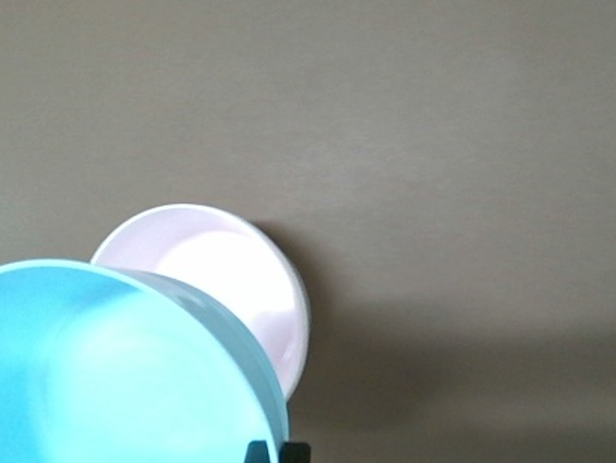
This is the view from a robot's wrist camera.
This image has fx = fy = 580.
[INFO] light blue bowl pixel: (60, 412)
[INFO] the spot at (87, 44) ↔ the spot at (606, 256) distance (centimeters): 31.9
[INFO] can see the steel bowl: false
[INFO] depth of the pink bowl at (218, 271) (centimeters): 33.0
